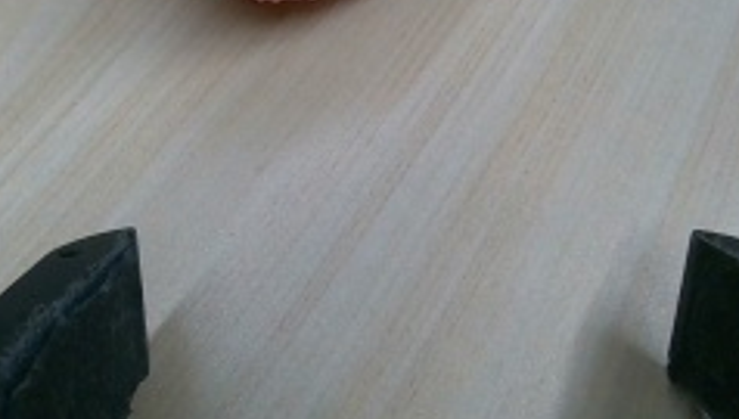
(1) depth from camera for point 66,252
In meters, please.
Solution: It's roughly 0.082 meters from the lens.
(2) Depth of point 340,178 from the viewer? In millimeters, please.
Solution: Depth: 120 millimeters.
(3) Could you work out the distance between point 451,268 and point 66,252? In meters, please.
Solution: Somewhere around 0.060 meters.
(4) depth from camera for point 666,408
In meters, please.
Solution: Roughly 0.102 meters from the viewpoint.
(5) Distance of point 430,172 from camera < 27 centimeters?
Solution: yes
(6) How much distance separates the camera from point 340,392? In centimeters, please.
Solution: It's 10.2 centimeters away.
